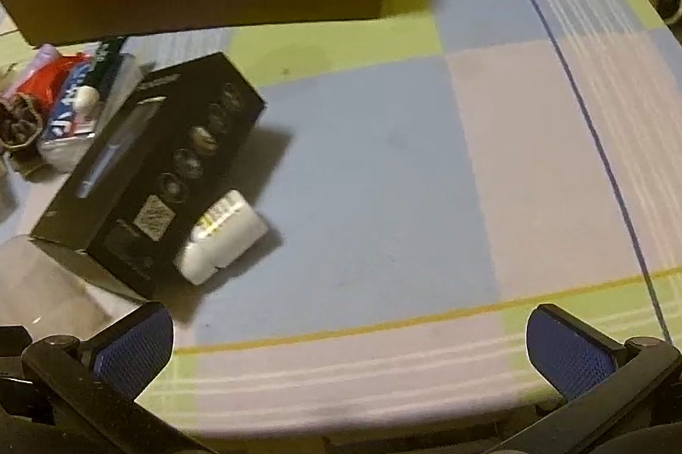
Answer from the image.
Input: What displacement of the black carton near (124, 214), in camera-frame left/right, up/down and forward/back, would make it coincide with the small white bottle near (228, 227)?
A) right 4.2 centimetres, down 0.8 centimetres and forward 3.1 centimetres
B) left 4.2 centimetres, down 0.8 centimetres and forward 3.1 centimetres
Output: A) right 4.2 centimetres, down 0.8 centimetres and forward 3.1 centimetres
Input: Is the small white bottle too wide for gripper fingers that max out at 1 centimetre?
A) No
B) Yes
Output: B) Yes
